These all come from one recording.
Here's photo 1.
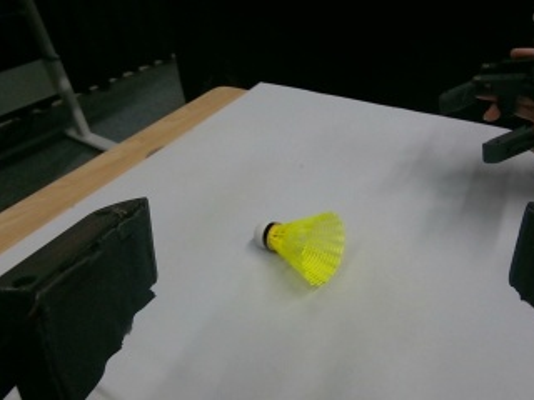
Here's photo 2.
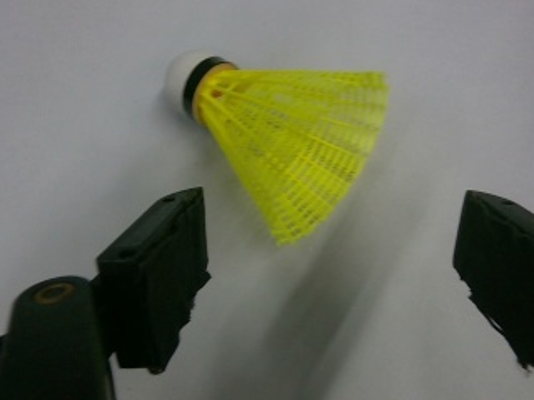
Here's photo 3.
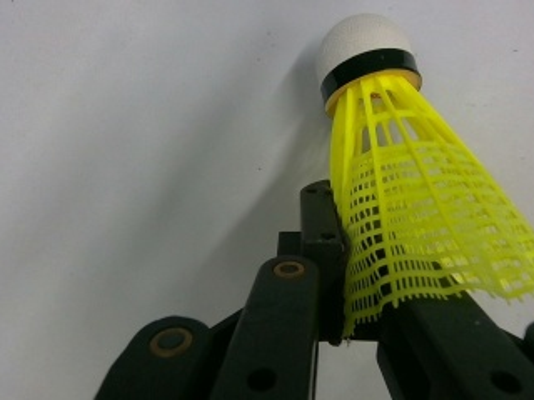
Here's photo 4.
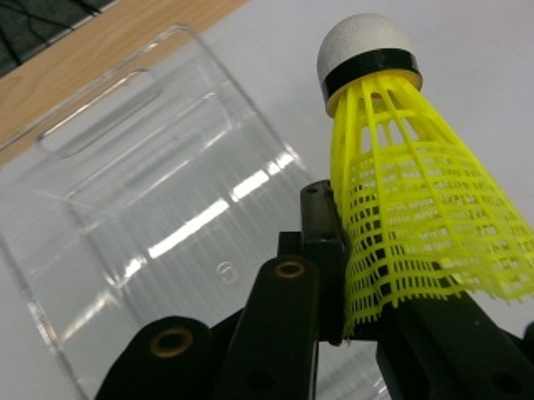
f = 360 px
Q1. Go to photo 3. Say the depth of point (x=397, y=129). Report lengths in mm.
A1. About 79mm.

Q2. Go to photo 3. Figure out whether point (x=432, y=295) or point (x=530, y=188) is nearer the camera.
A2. Point (x=432, y=295), it seems.

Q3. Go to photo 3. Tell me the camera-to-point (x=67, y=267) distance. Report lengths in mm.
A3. Somewhere near 131mm.

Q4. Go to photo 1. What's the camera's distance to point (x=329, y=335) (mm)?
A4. The depth is 280mm.

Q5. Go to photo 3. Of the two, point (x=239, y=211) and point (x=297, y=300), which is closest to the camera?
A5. Looks like point (x=297, y=300).

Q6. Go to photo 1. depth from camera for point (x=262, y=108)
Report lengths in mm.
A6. About 593mm from the camera.

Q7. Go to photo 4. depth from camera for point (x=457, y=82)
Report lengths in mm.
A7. Close to 262mm.

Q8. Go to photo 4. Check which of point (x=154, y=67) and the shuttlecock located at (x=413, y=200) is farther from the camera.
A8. I'd go with point (x=154, y=67).

